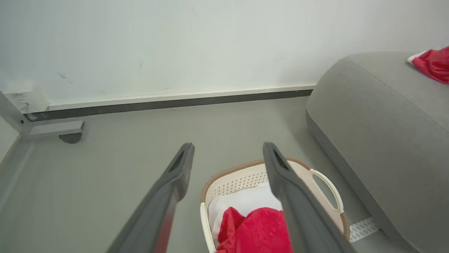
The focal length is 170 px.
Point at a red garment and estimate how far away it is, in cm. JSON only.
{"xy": [254, 234], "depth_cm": 35.0}
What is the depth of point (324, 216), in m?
0.061
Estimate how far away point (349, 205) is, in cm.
54.0
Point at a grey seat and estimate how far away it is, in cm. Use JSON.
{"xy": [377, 105], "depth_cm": 42.0}
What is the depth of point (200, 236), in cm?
44.8
